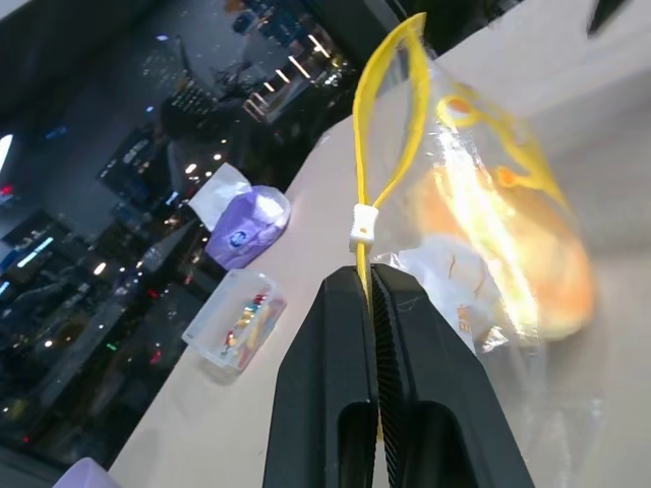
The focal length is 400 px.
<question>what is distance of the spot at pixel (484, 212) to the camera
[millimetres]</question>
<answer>Roughly 153 mm.</answer>
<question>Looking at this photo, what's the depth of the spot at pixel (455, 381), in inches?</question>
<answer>It's 2.5 in away.</answer>
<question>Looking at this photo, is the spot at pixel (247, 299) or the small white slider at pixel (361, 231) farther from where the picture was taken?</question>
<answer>Looks like the spot at pixel (247, 299).</answer>
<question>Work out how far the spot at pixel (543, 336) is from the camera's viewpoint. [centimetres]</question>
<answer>About 14.7 cm from the camera.</answer>
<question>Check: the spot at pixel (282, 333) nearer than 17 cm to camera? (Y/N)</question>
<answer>N</answer>
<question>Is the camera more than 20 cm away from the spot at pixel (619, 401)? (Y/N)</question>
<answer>N</answer>
